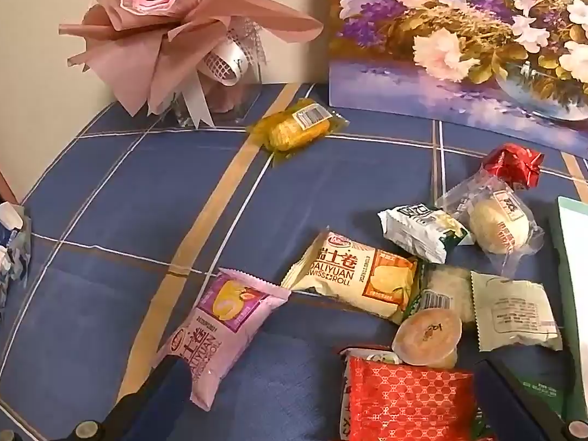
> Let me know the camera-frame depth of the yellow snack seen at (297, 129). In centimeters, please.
~35.3 cm
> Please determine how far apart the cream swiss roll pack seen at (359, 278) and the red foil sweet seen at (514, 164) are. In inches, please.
~8.3 in
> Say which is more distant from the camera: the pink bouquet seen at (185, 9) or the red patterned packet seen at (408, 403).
The pink bouquet
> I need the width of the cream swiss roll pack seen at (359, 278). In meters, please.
~0.046 m
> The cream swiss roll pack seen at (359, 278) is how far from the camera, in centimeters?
~24.2 cm
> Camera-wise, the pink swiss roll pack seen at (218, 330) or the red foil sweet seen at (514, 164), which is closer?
The pink swiss roll pack
